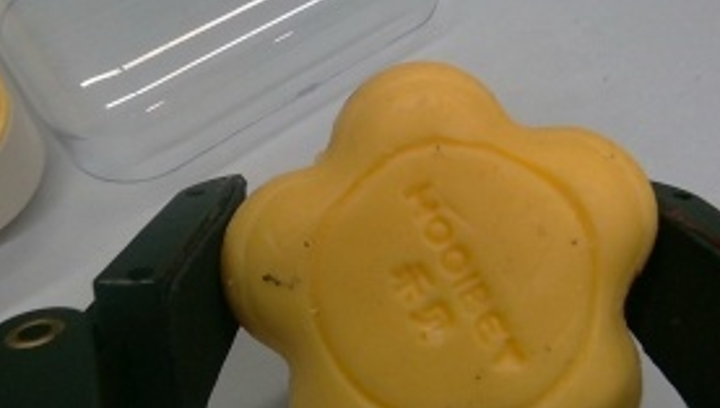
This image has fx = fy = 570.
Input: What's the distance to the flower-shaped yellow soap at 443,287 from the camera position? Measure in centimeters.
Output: 7.6 centimeters
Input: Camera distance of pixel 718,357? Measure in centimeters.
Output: 7.9 centimeters
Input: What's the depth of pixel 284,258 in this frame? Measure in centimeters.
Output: 7.9 centimeters
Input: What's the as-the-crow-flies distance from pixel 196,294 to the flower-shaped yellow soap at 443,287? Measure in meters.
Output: 0.034 meters
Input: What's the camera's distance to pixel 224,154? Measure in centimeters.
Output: 23.6 centimeters
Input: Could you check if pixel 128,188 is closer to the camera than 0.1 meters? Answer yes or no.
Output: no
